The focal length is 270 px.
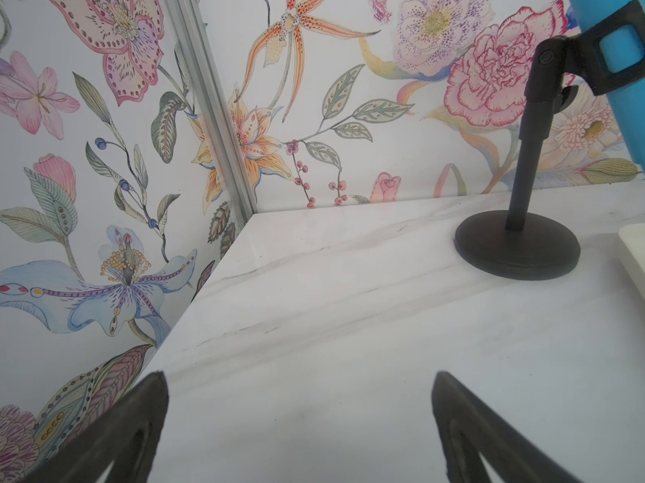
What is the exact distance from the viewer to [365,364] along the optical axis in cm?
23.5

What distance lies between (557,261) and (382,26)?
1.119 ft

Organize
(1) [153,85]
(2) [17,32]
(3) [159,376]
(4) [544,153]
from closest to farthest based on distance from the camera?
(3) [159,376]
(2) [17,32]
(1) [153,85]
(4) [544,153]

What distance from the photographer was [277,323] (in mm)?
286

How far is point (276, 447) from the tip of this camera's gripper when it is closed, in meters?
0.13

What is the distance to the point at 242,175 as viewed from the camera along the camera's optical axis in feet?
1.68

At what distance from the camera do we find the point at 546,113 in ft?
0.83

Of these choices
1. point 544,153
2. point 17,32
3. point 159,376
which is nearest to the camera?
point 159,376

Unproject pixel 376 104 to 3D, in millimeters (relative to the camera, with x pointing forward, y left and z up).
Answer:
(426, -81, 200)

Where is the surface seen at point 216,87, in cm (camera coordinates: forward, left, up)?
(44.2, 18.2, 24.5)

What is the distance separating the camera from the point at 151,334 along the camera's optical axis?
348mm

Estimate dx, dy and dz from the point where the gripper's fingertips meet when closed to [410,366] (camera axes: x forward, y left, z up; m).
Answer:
(0.133, -0.078, -0.046)

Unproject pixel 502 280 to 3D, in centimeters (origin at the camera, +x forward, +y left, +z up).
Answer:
(29.0, -17.9, -3.7)

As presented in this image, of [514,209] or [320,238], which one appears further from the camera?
[320,238]

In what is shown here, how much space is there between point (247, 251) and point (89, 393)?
236mm

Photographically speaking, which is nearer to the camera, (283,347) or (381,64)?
(283,347)

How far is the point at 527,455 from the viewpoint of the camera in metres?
0.07

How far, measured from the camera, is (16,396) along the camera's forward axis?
0.21 m

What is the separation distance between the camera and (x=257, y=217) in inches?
19.65

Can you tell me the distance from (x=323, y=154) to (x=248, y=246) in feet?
0.66

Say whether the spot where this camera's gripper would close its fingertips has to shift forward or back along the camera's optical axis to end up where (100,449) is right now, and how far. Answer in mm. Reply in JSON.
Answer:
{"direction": "back", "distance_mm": 34}

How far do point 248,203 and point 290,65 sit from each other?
242 millimetres

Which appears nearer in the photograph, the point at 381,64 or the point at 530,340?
the point at 530,340

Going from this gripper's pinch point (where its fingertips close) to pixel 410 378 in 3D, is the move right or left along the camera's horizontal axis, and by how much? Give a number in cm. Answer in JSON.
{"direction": "right", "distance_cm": 7.5}

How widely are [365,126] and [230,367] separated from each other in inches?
14.93

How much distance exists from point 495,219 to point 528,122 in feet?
0.36

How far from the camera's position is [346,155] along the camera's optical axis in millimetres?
475
